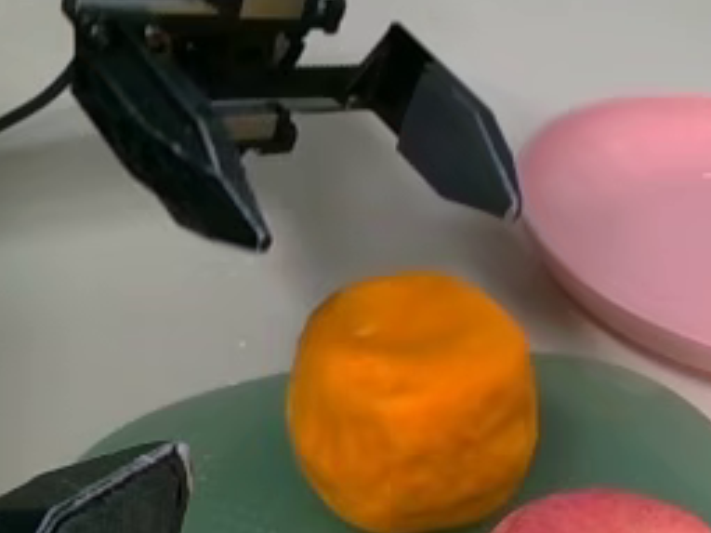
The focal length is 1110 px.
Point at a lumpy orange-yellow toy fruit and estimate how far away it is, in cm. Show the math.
Pixel: (414, 375)
Edge pixels: (389, 278), (434, 531)
Size in the image = √((434 − 389)² + (531 − 278)²) = 257 px
True size ≈ 6.7 cm
Distance from the camera = focal length × true size ÷ size in the image = 1110 × 6.7 ÷ 257 = 28.9 cm
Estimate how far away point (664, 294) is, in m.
0.40
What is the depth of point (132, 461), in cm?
9.0
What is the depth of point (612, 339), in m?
0.38
